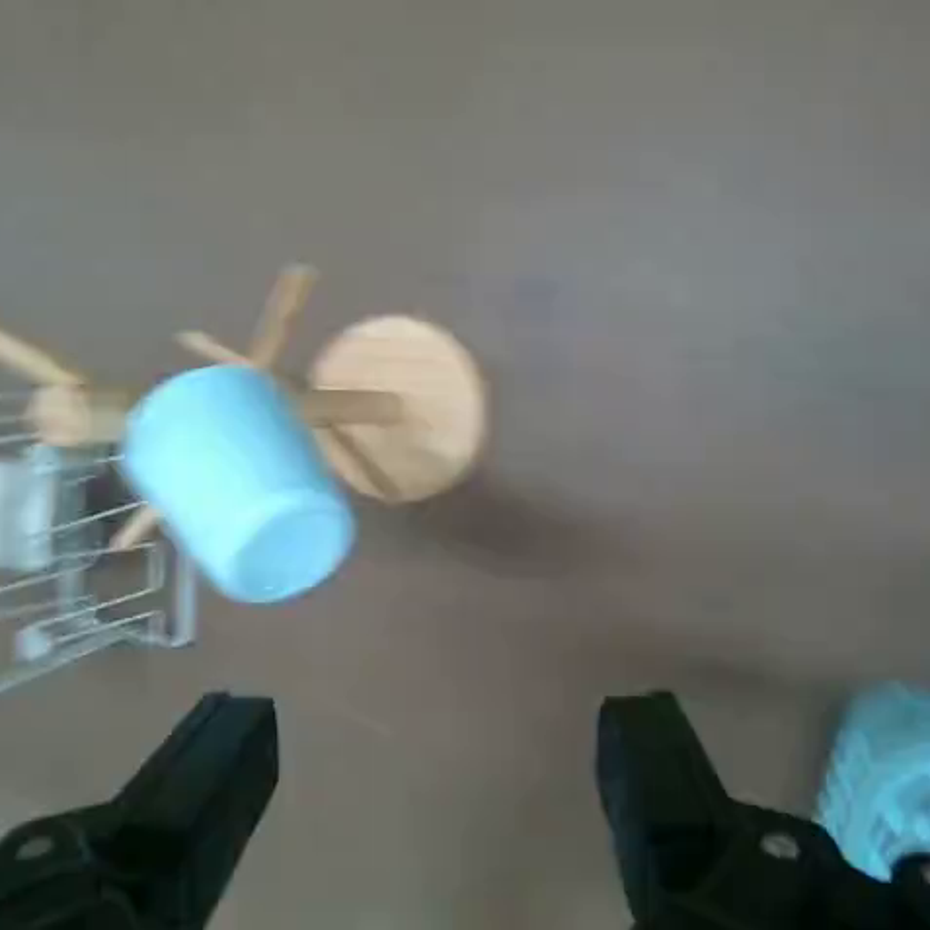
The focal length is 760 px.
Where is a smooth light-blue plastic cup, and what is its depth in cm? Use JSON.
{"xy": [221, 453], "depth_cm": 29.8}
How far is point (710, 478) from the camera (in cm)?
55.8
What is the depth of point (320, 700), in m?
0.669
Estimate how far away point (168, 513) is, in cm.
30.9
